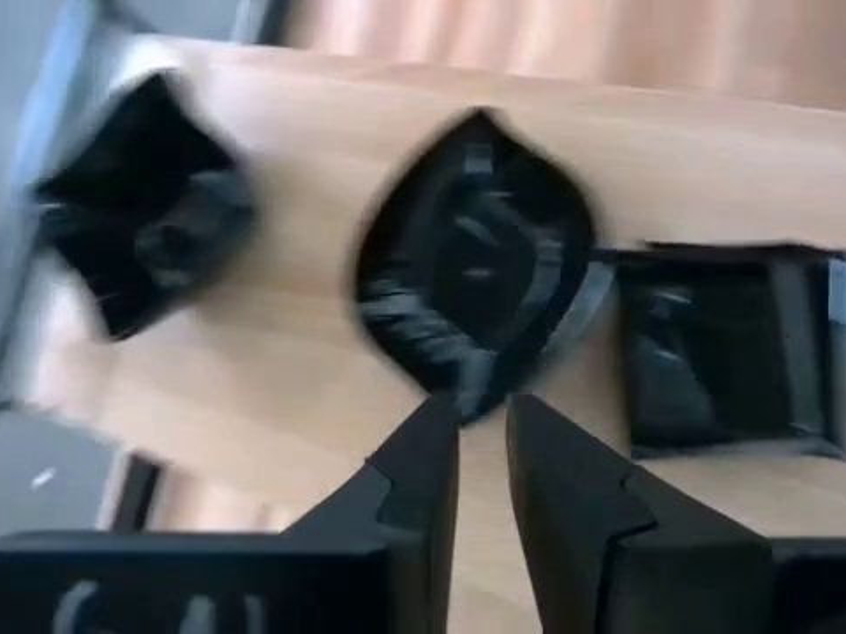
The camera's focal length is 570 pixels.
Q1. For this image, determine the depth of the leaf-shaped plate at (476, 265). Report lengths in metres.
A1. 0.216 meters

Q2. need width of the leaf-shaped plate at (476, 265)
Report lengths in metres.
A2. 0.087 meters

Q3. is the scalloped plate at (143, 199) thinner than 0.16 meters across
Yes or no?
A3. yes

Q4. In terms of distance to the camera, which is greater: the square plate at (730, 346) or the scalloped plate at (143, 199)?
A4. the scalloped plate

